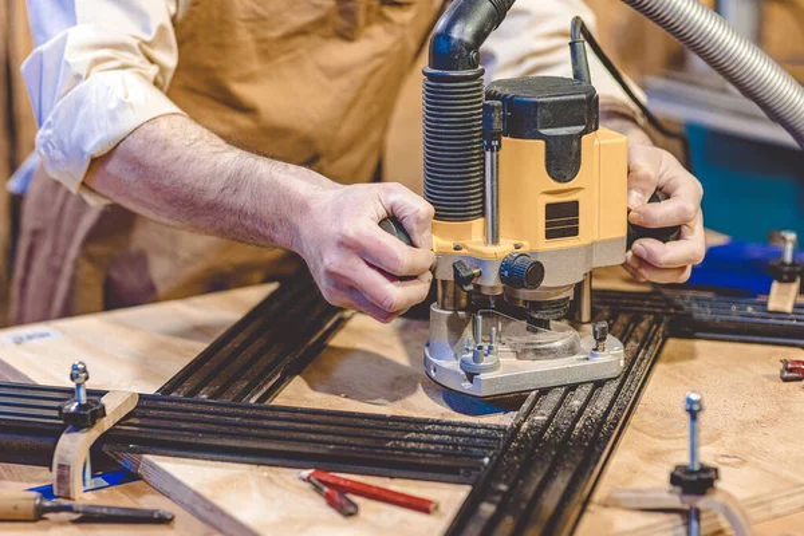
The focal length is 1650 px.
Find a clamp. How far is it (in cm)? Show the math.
Pixel: (83, 432)
Opposite edges: (62, 496), (89, 371)
Size in the image = sqrt((89 - 62)^2 + (496 - 371)^2) = 128 px
Real size: about 9.5 cm
Depth = focal length * real size / size in the image = 1650 * 9.5 / 128 = 122.5 cm
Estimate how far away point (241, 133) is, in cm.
166.9
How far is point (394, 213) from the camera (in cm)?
126.0
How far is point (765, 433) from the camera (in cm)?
126.0
